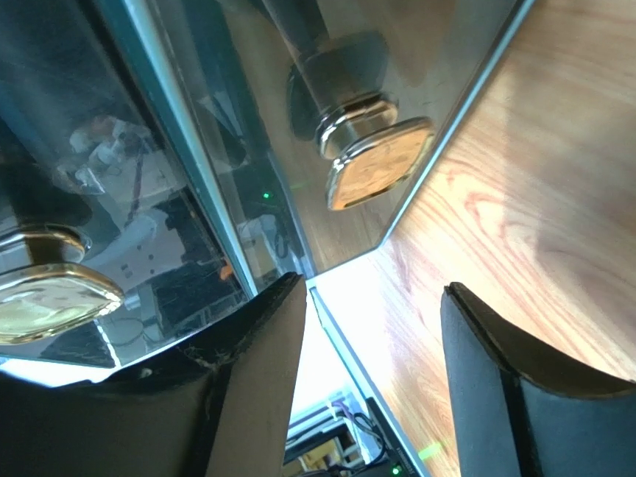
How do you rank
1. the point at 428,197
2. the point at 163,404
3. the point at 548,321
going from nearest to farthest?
1. the point at 163,404
2. the point at 548,321
3. the point at 428,197

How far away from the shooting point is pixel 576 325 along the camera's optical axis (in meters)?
0.14

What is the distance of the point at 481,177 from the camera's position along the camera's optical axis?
0.514 feet

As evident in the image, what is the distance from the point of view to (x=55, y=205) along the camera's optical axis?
0.10 meters

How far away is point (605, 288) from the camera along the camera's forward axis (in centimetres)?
11.9

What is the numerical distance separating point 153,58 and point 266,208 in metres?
0.06

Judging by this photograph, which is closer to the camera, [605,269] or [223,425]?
[223,425]

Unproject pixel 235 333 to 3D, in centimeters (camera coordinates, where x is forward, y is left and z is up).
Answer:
(9.7, 1.6, -1.9)

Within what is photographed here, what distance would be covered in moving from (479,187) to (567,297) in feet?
0.15

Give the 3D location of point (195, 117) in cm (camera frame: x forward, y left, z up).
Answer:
(9.3, 2.3, 2.3)

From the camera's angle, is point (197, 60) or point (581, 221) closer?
point (197, 60)

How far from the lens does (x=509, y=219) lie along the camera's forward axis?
15.1cm

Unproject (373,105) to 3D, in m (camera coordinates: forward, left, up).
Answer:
(0.113, -0.014, 0.032)

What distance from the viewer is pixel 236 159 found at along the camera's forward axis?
110 mm

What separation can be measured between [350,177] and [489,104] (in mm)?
49

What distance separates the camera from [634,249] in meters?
0.10

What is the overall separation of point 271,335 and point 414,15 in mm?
74

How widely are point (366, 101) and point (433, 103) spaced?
0.088 feet

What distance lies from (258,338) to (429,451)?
389 mm

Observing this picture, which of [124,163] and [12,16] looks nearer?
[12,16]

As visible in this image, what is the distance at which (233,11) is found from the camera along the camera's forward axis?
0.252ft

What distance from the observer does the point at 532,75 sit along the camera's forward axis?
0.11m

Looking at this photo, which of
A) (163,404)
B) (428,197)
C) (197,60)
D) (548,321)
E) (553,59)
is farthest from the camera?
(428,197)
